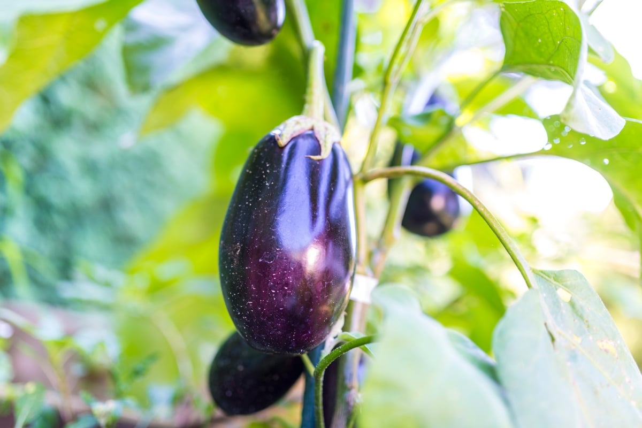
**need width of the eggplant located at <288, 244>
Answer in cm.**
8

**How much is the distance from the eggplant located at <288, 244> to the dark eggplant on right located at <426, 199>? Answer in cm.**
37

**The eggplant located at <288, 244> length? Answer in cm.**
13

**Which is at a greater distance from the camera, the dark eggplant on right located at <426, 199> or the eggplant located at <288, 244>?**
dark eggplant on right

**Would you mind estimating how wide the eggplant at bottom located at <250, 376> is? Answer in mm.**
72

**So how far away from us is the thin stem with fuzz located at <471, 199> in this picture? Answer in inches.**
15

